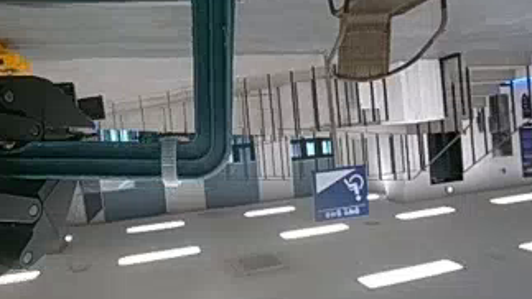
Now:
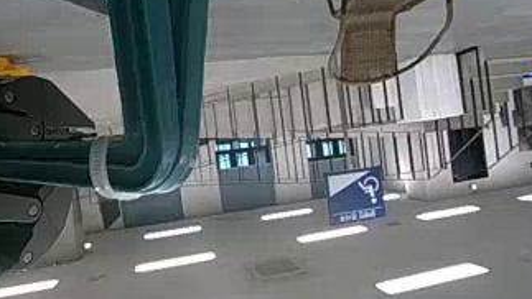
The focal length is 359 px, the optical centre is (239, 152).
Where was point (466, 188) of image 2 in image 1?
[442, 190]
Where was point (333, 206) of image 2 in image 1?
[320, 202]
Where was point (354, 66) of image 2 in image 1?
[351, 64]
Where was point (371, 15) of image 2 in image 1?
[369, 16]
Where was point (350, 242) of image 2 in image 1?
[331, 239]
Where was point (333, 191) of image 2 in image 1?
[320, 188]
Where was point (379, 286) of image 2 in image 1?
[361, 280]
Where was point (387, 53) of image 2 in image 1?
[382, 53]
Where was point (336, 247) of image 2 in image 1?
[319, 243]
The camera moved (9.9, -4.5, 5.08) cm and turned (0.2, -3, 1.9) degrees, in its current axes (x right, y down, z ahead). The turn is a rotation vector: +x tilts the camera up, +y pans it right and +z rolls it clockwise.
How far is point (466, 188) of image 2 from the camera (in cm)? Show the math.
Same point in image 1: (442, 190)
Lens distortion: small
Corrected for the turn = (442, 190) rotated by (-0.2, 3, -1.9) degrees = (469, 185)
Shift in x = 469 - 466 = 3 px, too small to triangulate
Depth by eye: about 694.7 cm
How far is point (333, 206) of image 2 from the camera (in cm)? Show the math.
Same point in image 1: (320, 202)
Lens distortion: small
Corrected for the turn = (320, 202) rotated by (-0.2, 3, -1.9) degrees = (342, 201)
Shift in x = 342 - 333 = 9 px, too small to triangulate
Depth by eye: about 383.7 cm
